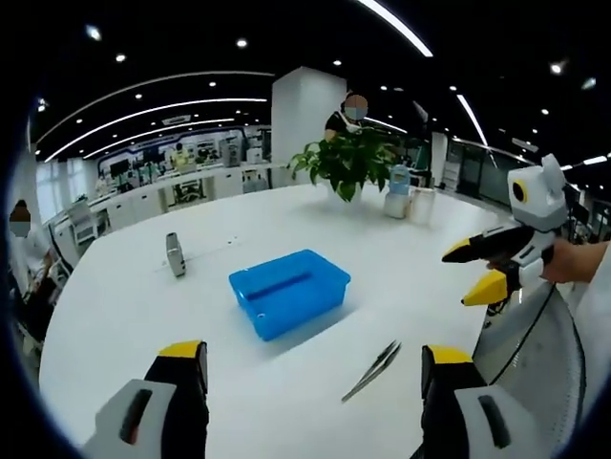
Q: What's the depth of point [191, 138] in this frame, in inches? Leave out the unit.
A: 147.8
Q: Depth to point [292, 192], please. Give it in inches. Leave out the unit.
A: 42.0
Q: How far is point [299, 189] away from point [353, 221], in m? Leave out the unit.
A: 0.544
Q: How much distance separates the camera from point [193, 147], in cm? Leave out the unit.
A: 384.9
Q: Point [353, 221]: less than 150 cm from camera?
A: Yes.
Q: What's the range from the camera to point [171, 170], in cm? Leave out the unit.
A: 358.3
